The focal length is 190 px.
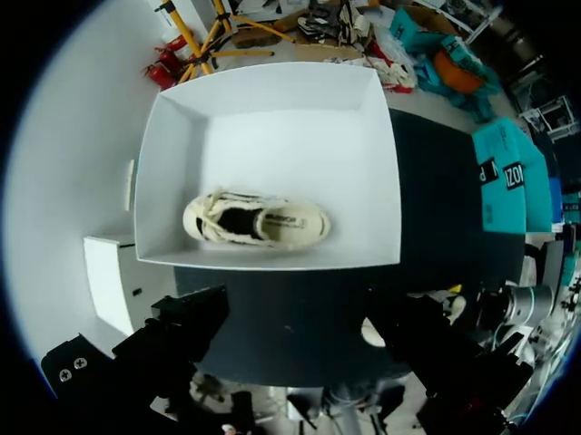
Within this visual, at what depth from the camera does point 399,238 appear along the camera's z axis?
8.10 inches

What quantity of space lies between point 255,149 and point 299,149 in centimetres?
8.5

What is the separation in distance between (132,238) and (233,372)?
680 mm

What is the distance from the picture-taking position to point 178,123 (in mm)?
305

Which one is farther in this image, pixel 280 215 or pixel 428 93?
pixel 428 93

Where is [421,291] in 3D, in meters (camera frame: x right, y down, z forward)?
(0.281, 0.154, 0.343)

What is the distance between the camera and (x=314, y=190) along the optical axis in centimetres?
35.0

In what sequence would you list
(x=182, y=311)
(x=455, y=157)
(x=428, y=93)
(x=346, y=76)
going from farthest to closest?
1. (x=428, y=93)
2. (x=455, y=157)
3. (x=346, y=76)
4. (x=182, y=311)

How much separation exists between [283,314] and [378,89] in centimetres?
43.1

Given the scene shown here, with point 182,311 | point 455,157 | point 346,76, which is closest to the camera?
point 182,311

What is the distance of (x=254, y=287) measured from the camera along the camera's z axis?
0.354 meters

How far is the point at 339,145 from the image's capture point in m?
0.349

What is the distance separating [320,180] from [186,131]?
0.314 meters

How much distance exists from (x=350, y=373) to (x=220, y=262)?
0.411m

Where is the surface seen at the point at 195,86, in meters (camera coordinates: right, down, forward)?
(-0.174, -0.236, 0.236)

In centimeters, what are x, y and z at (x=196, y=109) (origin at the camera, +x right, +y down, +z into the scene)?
(-20.7, -23.6, 30.9)

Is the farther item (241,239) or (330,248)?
(330,248)

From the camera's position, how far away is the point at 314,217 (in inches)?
12.44

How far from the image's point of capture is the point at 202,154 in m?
0.356

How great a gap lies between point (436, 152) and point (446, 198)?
0.368ft

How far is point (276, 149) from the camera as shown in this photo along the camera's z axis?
35.2 cm

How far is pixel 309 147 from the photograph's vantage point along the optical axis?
0.350 metres

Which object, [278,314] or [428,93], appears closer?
[278,314]
